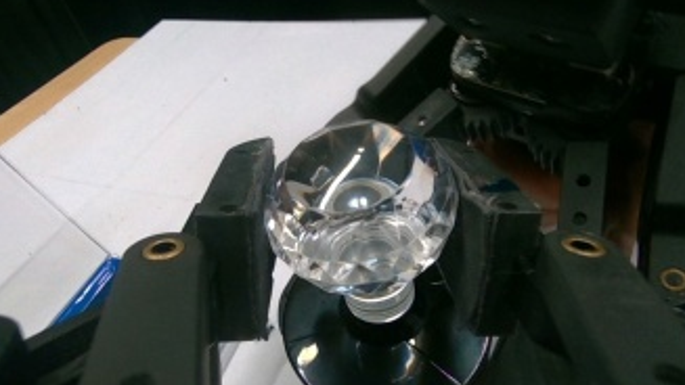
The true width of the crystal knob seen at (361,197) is 3.5 centimeters.
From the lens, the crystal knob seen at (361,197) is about 8.7 centimeters away.
